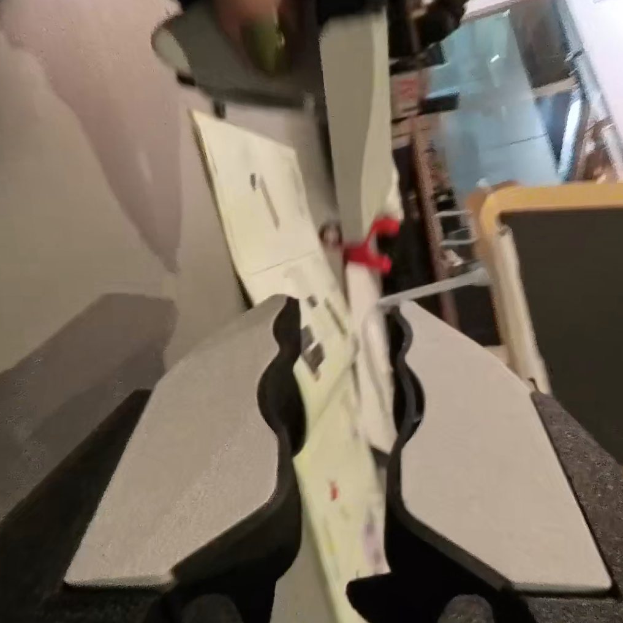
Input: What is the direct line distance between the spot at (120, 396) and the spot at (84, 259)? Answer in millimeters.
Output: Around 44 millimeters
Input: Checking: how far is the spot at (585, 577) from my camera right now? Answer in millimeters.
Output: Around 59 millimeters
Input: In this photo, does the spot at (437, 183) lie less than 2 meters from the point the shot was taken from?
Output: No
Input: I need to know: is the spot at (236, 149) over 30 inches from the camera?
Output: No
